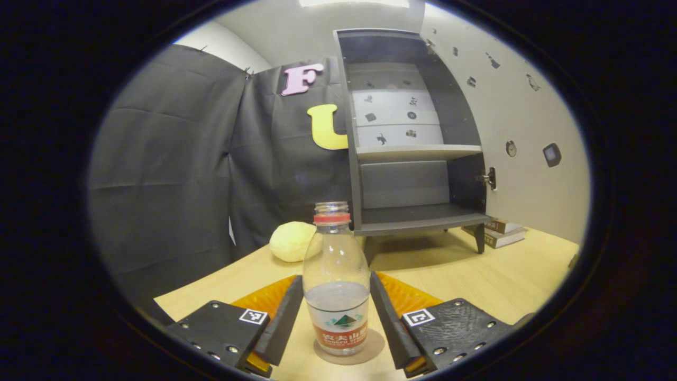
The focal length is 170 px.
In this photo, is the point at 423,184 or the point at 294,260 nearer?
the point at 294,260

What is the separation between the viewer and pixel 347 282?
109mm

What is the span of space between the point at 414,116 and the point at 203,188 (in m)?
0.98

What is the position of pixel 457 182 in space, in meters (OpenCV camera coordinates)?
(0.403, -0.038, 0.470)

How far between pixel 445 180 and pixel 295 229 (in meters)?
0.56

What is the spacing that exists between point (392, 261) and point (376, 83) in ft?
2.50

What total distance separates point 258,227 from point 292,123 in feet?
2.07

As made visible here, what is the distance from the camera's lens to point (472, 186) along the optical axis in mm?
377

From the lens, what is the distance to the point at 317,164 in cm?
73.7

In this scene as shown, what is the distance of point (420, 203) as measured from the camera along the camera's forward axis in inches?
22.30

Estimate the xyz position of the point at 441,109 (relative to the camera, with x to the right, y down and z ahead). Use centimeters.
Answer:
(38.7, -35.3, 47.4)

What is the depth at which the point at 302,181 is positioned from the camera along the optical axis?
0.75 metres

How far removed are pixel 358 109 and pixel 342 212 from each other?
0.61 m

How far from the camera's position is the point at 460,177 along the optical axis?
0.45m

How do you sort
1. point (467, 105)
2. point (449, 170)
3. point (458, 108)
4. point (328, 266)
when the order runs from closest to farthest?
point (328, 266) < point (467, 105) < point (458, 108) < point (449, 170)

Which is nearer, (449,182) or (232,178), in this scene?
(449,182)

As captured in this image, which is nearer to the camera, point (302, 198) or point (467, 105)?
point (467, 105)

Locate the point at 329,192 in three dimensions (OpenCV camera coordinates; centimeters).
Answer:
(-4.2, 0.3, 74.2)

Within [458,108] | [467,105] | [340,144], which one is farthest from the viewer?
[340,144]

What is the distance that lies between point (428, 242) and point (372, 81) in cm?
76.3

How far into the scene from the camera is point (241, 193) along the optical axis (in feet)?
2.57

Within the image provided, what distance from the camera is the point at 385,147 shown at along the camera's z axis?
13.44 inches

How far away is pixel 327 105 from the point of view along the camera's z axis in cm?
73.3
